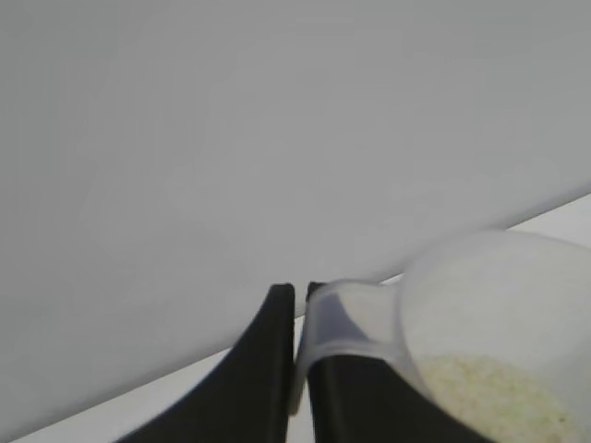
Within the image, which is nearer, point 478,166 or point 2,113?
point 2,113

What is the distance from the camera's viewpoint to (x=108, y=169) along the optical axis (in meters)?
0.320

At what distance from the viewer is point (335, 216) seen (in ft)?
1.287

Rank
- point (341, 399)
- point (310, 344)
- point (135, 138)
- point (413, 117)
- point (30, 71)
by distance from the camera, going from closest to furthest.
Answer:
point (341, 399)
point (310, 344)
point (30, 71)
point (135, 138)
point (413, 117)

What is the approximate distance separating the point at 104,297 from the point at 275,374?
1.004 feet

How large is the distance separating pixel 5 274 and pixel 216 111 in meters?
0.179

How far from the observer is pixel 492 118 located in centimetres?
41.3

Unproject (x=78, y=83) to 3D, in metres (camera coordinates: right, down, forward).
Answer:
(-0.133, -0.075, 0.286)

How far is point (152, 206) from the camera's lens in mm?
342

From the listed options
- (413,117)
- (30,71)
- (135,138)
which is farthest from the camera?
(413,117)

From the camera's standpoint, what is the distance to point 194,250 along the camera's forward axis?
0.361 metres

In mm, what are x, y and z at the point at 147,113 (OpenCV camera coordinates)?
(-100, -62, 311)

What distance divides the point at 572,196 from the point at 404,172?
0.208 meters

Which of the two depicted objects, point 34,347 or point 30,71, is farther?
point 34,347

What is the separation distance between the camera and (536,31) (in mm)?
389

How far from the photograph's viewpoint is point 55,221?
1.059 ft

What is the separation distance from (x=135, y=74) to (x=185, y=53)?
0.033 m

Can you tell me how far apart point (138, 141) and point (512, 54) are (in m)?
0.299

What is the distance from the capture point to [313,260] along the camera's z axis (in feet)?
1.314

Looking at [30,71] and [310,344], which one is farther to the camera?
[30,71]

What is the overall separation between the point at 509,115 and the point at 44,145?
0.363 metres

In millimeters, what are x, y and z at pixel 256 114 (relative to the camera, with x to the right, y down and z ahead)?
(-32, -67, 339)

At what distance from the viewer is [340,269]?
41.5cm
